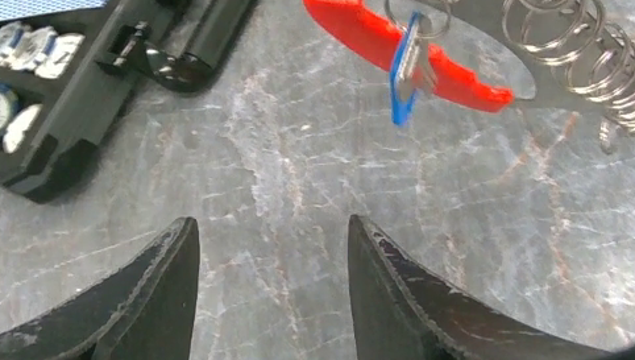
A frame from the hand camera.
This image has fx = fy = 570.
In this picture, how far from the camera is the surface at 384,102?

roughly 334 mm

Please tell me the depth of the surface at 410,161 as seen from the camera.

roughly 315 mm

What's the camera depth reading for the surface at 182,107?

roughly 370 mm

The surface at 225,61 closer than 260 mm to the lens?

no

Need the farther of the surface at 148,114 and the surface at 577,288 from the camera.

the surface at 148,114

